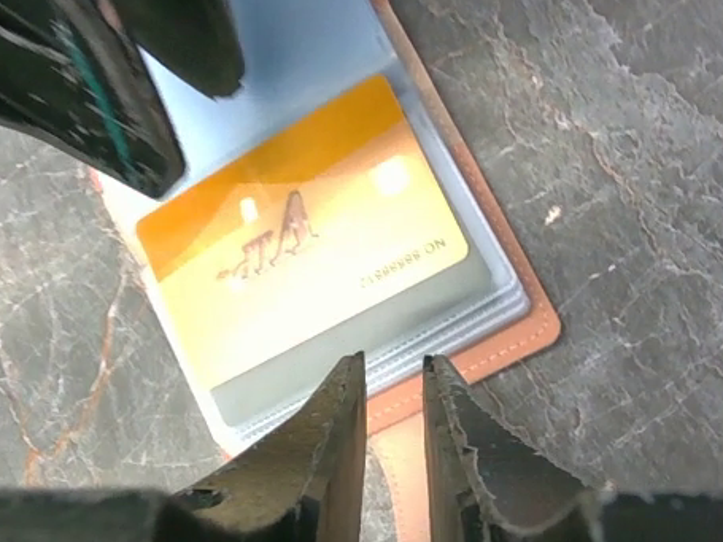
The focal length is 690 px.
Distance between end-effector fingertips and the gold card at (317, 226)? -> Around 0.055 meters, I'd say.
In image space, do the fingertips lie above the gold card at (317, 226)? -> No.
